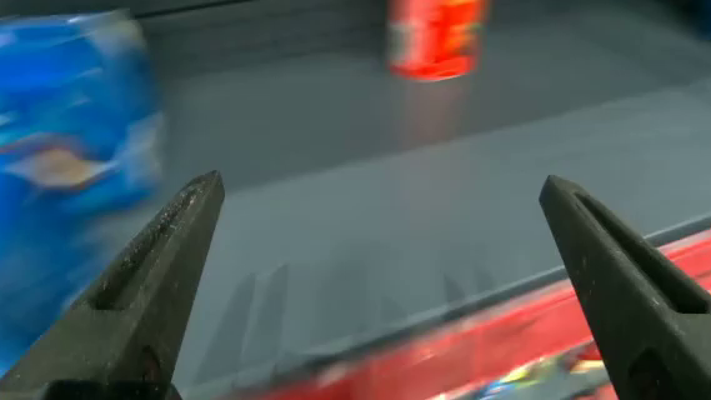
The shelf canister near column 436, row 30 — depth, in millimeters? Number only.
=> 322
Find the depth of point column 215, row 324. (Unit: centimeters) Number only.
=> 19.6
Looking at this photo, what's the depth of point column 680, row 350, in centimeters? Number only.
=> 7.0
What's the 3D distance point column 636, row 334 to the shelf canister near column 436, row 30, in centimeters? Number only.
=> 28.8
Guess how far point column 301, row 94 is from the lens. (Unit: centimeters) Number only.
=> 31.9
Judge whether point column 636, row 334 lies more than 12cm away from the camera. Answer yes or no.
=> no
